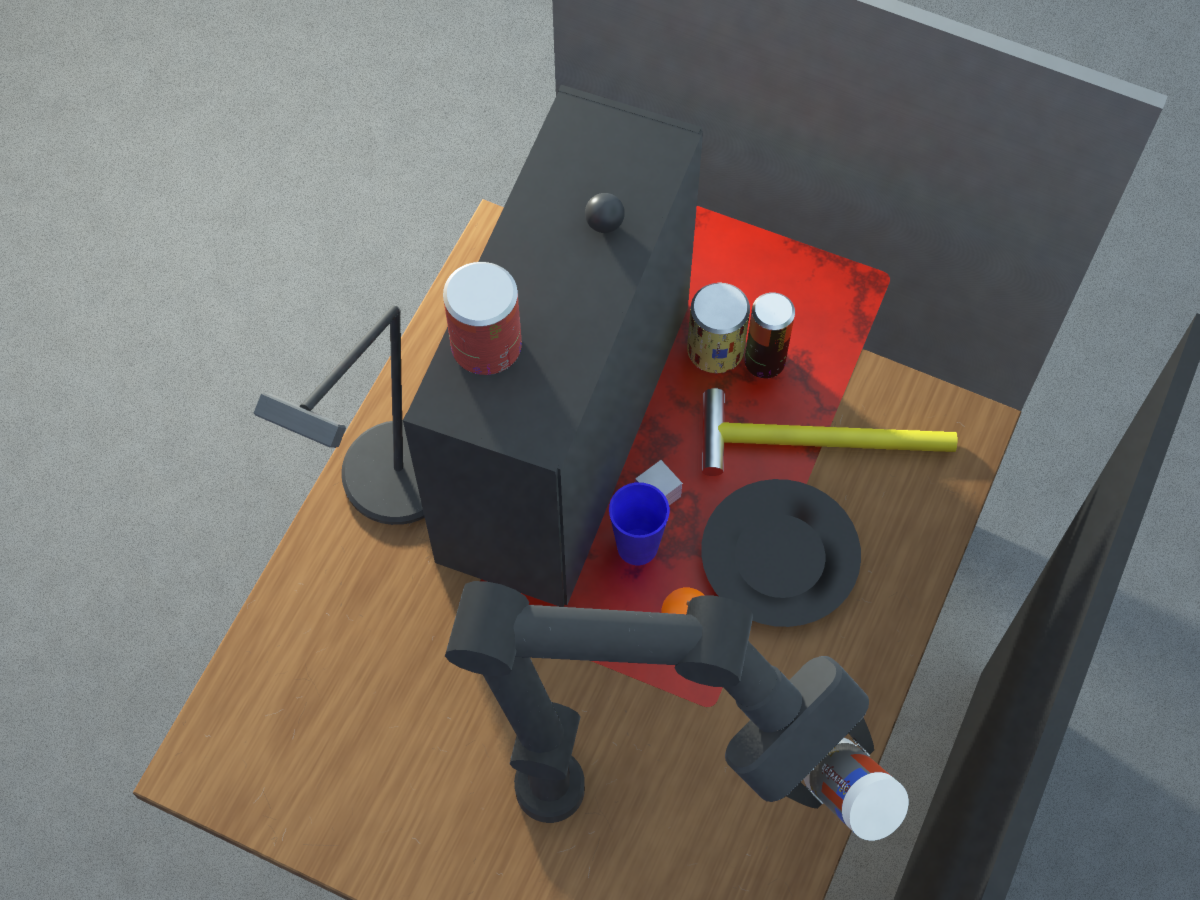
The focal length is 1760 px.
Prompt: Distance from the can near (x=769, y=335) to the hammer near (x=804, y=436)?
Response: Roughly 0.14 metres in a straight line.

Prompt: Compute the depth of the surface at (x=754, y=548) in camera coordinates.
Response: Estimated at 2.16 metres.

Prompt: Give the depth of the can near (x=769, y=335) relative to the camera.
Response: Around 2.16 metres.

